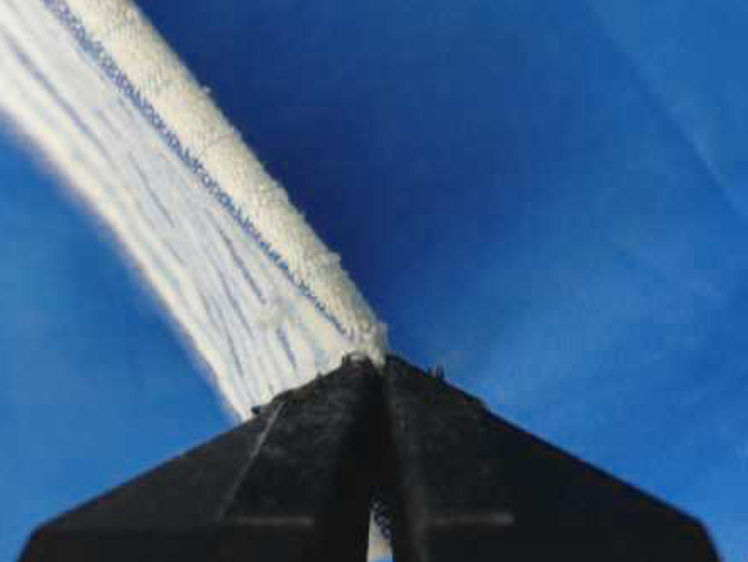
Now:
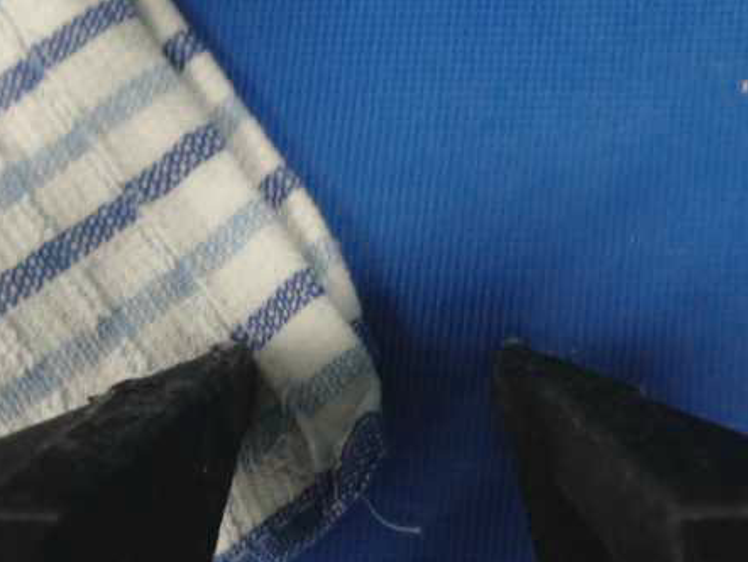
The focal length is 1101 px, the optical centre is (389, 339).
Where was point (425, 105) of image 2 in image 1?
out of view
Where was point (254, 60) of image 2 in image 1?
out of view
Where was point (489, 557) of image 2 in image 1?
out of view
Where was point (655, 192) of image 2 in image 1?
out of view
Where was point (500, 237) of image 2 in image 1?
out of view
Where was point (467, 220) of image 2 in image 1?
out of view
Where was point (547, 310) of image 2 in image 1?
out of view
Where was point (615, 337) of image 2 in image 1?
out of view
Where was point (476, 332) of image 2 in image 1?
out of view
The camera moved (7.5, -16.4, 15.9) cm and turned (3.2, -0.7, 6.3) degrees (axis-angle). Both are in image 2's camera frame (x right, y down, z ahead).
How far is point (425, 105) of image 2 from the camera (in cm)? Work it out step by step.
Match in image 1: out of view, so can't triangulate
Depth ≈ 17.8 cm
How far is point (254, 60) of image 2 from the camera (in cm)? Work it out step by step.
Match in image 1: out of view, so can't triangulate
Depth ≈ 17.9 cm
